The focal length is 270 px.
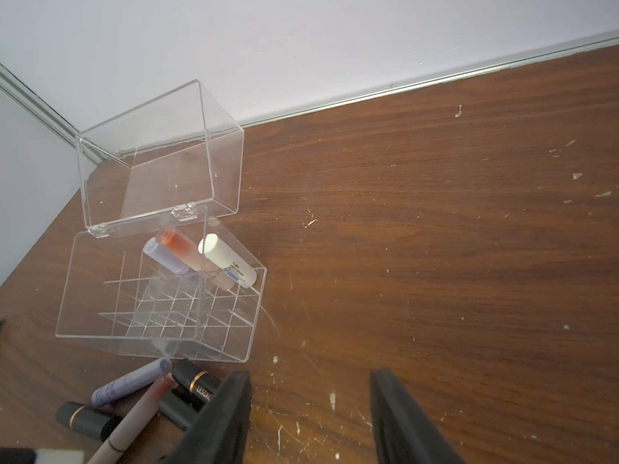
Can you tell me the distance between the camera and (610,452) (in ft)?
0.489

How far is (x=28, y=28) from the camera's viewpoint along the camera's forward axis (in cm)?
45.8

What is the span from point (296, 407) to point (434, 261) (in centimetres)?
15.6

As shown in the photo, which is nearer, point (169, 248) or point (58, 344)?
point (169, 248)

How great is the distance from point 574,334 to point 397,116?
266 mm

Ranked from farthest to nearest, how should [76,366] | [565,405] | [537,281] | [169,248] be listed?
[76,366] > [169,248] > [537,281] > [565,405]

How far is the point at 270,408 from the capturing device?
0.218m

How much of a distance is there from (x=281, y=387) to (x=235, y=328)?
7.2 centimetres

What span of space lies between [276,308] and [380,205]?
0.143 meters

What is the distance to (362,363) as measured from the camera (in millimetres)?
213

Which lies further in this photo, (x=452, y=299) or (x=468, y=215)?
(x=468, y=215)

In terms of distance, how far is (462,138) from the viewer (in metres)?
0.294

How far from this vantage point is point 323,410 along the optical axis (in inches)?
8.05

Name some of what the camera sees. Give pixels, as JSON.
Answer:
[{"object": "open organizer", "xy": [87, 296]}]

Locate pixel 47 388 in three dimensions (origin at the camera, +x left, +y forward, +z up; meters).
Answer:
(0.323, 0.322, -0.180)

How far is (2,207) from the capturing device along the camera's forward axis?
1.815 ft

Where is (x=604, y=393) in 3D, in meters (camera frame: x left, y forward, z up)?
(-0.165, 0.161, -0.085)

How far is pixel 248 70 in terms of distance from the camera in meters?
0.429
